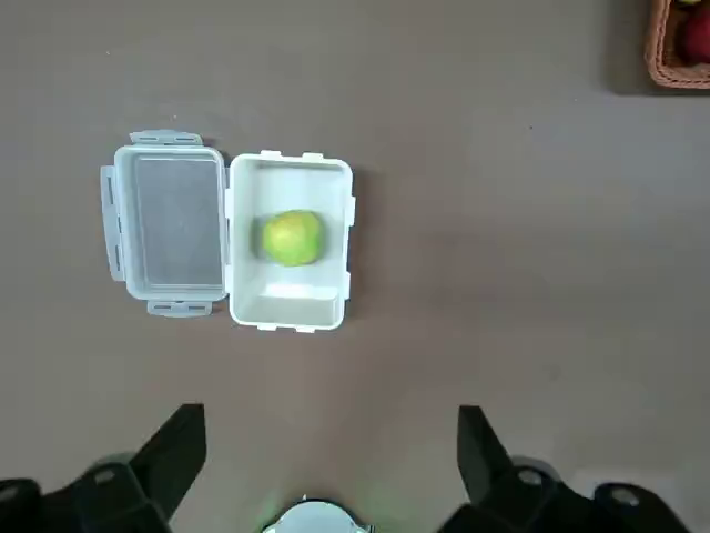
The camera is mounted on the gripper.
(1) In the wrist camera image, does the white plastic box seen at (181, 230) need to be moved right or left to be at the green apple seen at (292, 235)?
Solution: right
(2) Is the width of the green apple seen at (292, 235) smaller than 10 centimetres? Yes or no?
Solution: yes
